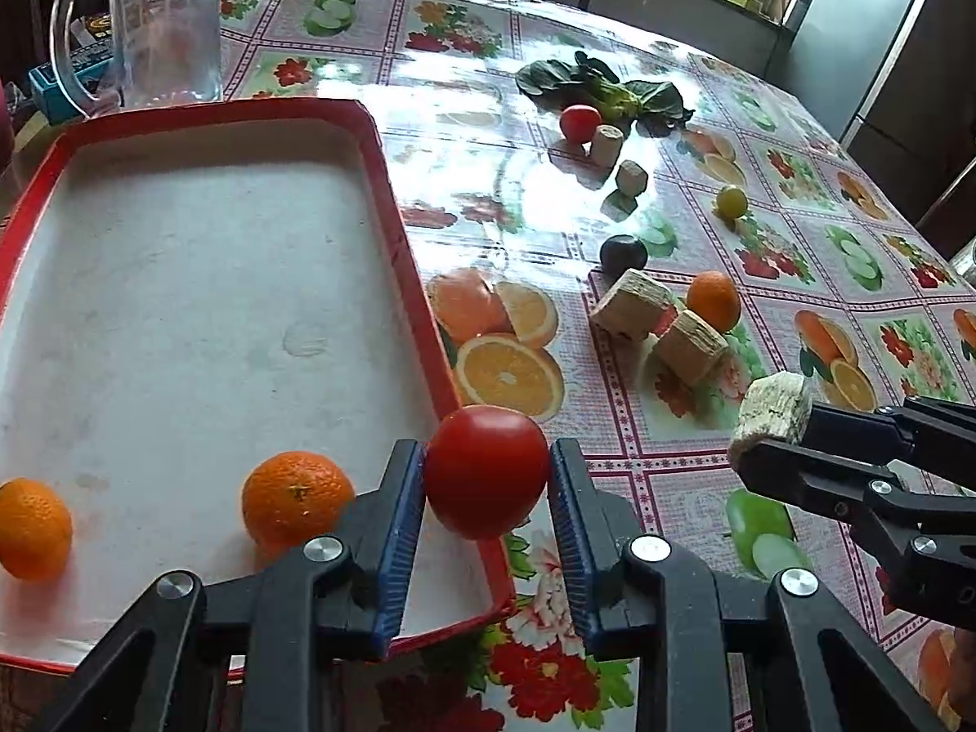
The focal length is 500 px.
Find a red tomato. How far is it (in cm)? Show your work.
Pixel: (489, 457)
Edges: (448, 527), (518, 412)
Size in pixels = sqrt((518 - 448)**2 + (527 - 412)**2) = 135 px
Real size ~ 3.3 cm
Depth = focal length * real size / size in pixels = 500 * 3.3 / 135 = 12.2 cm
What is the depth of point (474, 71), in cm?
41.4
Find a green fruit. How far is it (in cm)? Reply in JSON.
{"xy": [752, 515], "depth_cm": 19.5}
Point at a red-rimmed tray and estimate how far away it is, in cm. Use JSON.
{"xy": [198, 298], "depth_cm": 20.4}
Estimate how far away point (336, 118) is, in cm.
29.3
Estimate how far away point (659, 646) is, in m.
0.058
